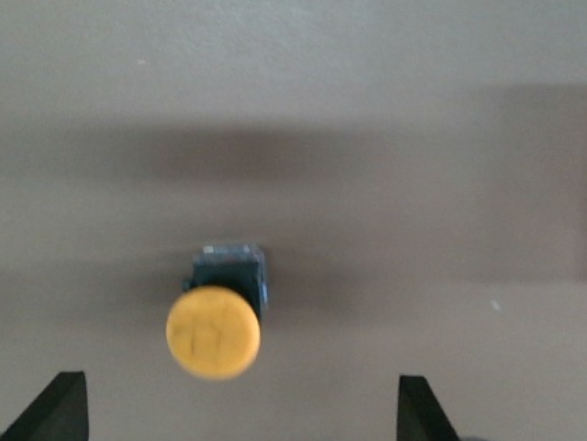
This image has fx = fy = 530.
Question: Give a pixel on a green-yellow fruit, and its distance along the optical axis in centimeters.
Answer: not in frame

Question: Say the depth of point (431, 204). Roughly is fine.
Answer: 29 cm

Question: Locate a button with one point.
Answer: (212, 330)

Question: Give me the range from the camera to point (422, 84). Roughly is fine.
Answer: 27 cm

